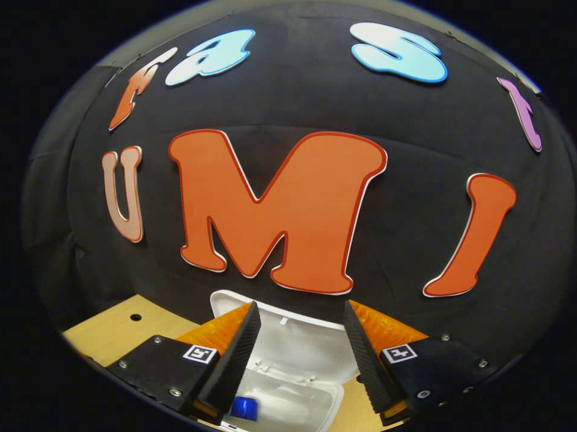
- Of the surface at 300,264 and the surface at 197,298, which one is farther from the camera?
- the surface at 197,298
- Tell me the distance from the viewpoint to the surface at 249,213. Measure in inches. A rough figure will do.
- ~11 in
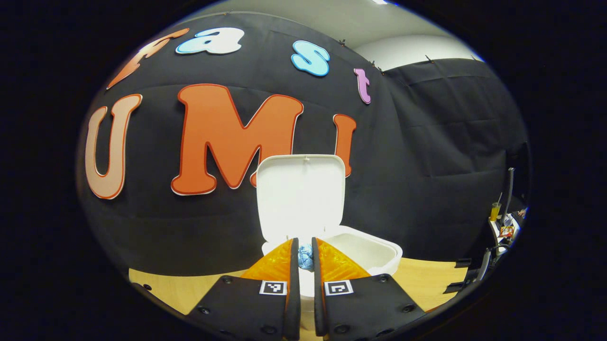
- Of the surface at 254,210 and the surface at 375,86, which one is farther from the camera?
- the surface at 375,86
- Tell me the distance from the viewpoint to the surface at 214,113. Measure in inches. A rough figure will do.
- ~11 in
